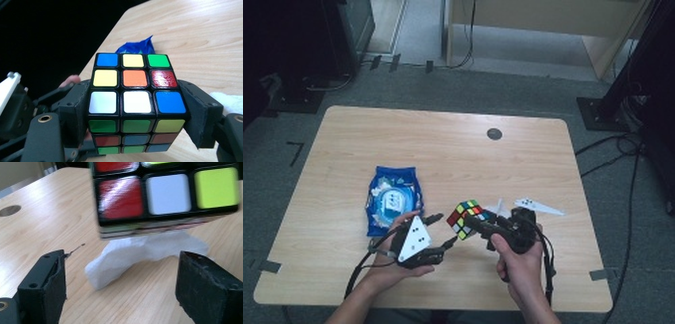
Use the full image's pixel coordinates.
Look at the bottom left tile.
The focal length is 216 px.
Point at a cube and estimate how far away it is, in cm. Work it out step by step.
Location: (165, 186)
Opposite edges: (94, 192), (237, 177)
Size in pixels = √((237 − 94)² + (192 − 177)²) = 144 px
Physical size ≈ 5.3 cm
Depth = focal length × physical size / size in pixels = 216 × 5.3 / 144 = 7.9 cm
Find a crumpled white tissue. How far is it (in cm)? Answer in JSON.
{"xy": [138, 255], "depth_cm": 24.8}
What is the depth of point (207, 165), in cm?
7.8
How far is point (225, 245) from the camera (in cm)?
25.3
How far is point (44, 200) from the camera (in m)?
0.446
